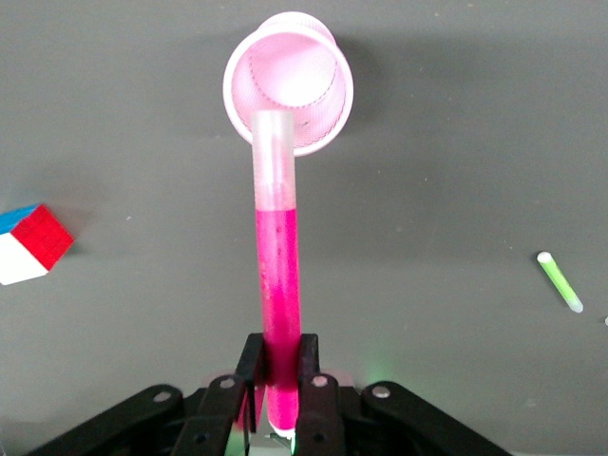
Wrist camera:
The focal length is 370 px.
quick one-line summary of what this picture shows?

A black gripper holds a bright pink tube with a paler pink end, which points at a pink cup on a grey surface.

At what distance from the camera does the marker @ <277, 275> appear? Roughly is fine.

141 mm

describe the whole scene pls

Looking down at a plain grey surface, the black gripper at the bottom edge is holding a pink tube whose far end overlaps the rim of a pink cup. A cube with red, white and blue faces is partly cut off at the left edge. A small green stick with pale ends lies on the right.

